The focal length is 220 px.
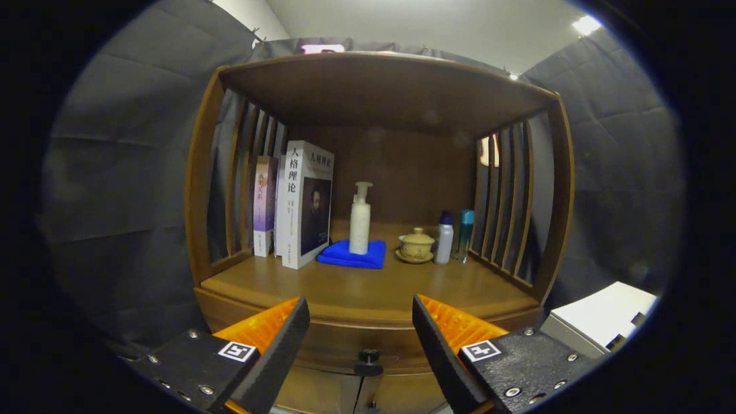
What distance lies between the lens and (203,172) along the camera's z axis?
0.821 feet

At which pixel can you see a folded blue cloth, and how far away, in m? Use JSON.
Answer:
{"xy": [350, 259], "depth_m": 0.441}

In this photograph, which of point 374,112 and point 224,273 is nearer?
point 224,273

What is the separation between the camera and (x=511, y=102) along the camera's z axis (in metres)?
0.284

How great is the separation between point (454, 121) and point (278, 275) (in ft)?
1.693

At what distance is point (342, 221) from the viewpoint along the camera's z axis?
0.594 meters

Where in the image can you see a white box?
(603,318)

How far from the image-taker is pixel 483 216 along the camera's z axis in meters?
0.523

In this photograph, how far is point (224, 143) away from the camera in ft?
2.600

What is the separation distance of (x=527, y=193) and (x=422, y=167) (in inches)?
12.10

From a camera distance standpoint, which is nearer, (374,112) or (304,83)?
(304,83)

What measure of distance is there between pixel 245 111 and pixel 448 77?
0.358m

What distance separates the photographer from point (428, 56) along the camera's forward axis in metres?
1.072

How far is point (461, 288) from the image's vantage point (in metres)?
0.345

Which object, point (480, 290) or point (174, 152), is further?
point (174, 152)

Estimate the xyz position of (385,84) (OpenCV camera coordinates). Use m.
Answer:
(0.030, -0.226, 0.305)

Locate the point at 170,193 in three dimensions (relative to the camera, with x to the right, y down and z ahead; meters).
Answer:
(-0.792, -0.060, 0.622)

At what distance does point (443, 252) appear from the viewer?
0.470 metres

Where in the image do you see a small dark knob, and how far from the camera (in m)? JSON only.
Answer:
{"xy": [367, 357], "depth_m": 0.236}

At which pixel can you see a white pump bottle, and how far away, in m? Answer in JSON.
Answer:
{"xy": [360, 220], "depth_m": 0.482}

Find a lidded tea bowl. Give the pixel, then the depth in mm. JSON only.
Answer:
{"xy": [416, 245], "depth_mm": 464}

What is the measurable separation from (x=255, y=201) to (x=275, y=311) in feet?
1.154
